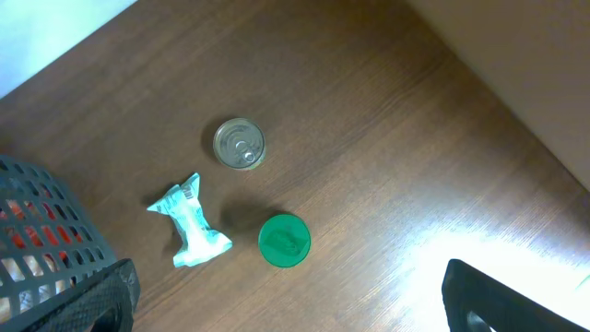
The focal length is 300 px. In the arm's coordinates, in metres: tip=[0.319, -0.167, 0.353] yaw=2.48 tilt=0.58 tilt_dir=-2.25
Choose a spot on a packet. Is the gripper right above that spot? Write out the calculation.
Packet: pixel (206, 243)
Going straight down, the gripper lands at: (289, 228)
Offset right in the image ≈ -0.114 m
Offset up in the image ≈ -0.024 m
Image right, in the arm's axes = (cos(yaw), sin(yaw)) = (cos(2.48), sin(2.48)) = (-0.789, 0.614)
Image up, in the arm's axes = (-sin(yaw), cos(yaw)) = (-0.614, -0.789)
Move = offset right × image right + offset up × image up = -0.114 × (-0.789, 0.614) + (-0.024) × (-0.614, -0.789) = (0.105, -0.051) m
Goal = tip + move = (0.319, -0.167) + (0.105, -0.051) = (0.424, -0.218) m
Length of the move = √(0.105² + (-0.051)²) = 0.117 m
Lined up (within 0.02 m)? 0.117 ≥ 0.02, so no
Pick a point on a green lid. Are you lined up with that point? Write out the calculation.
Green lid: pixel (283, 238)
Going straight down, the gripper lands at: (289, 228)
Offset right in the image ≈ -0.007 m
Offset up in the image ≈ -0.012 m
Image right, in the arm's axes = (cos(yaw), sin(yaw)) = (cos(2.48), sin(2.48)) = (-0.789, 0.614)
Image up, in the arm's axes = (-sin(yaw), cos(yaw)) = (-0.614, -0.789)
Move = offset right × image right + offset up × image up = -0.007 × (-0.789, 0.614) + (-0.012) × (-0.614, -0.789) = (0.013, 0.005) m
Goal = tip + move = (0.319, -0.167) + (0.013, 0.005) = (0.332, -0.162) m
Length of the move = √(0.013² + 0.005²) = 0.014 m
Lined up (within 0.02 m)? 0.014 < 0.02, so yes
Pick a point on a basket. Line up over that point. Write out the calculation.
Basket: pixel (56, 252)
Going straight down, the gripper lands at: (289, 228)
Offset right in the image ≈ -0.258 m
Offset up in the image ≈ -0.026 m
Image right, in the arm's axes = (cos(yaw), sin(yaw)) = (cos(2.48), sin(2.48)) = (-0.789, 0.614)
Image up, in the arm's axes = (-sin(yaw), cos(yaw)) = (-0.614, -0.789)
Move = offset right × image right + offset up × image up = -0.258 × (-0.789, 0.614) + (-0.026) × (-0.614, -0.789) = (0.220, -0.138) m
Goal = tip + move = (0.319, -0.167) + (0.220, -0.138) = (0.539, -0.305) m
Length of the move = √(0.220² + (-0.138)²) = 0.260 m
Already lined up (within 0.02 m)? 0.260 ≥ 0.02, so no
